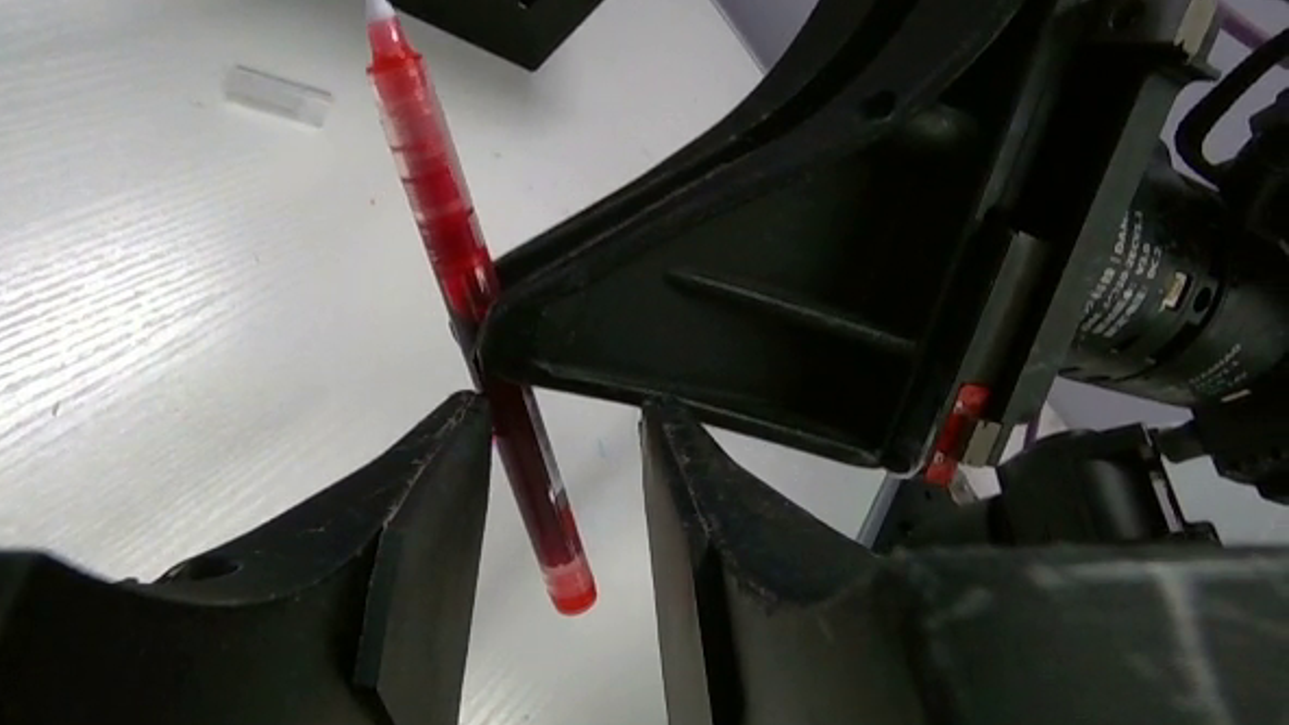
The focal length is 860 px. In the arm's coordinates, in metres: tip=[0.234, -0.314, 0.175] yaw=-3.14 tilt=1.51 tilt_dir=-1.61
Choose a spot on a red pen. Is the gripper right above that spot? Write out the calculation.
Red pen: pixel (414, 125)
Spot straight below the gripper: (565, 409)
Offset right in the image ≈ -0.043 m
Offset up in the image ≈ 0.027 m
Image right, in the arm's axes = (cos(yaw), sin(yaw)) = (cos(-3.14), sin(-3.14)) = (-1.000, -0.002)
Image up, in the arm's axes = (-sin(yaw), cos(yaw)) = (0.002, -1.000)
Move = offset right × image right + offset up × image up = -0.043 × (-1.000, -0.002) + 0.027 × (0.002, -1.000) = (0.043, -0.027) m
Goal = tip + move = (0.234, -0.314) + (0.043, -0.027) = (0.277, -0.341) m
Distance to move = √(0.043² + (-0.027)²) = 0.051 m
Lined up (within 0.02 m)? 0.051 ≥ 0.02, so no
